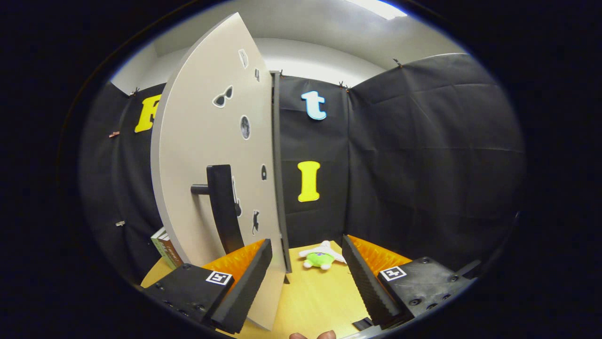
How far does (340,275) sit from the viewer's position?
19.98 inches

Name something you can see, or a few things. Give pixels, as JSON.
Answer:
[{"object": "small box", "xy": [165, 247]}, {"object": "white cabinet door", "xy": [207, 155]}, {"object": "black bar handle", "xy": [223, 207]}, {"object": "wooden table", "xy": [315, 296]}]

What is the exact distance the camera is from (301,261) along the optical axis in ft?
2.11

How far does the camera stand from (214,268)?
75 mm

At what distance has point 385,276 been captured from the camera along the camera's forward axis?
0.198ft

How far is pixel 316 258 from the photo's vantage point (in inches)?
22.94

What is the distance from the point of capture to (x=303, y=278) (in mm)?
509
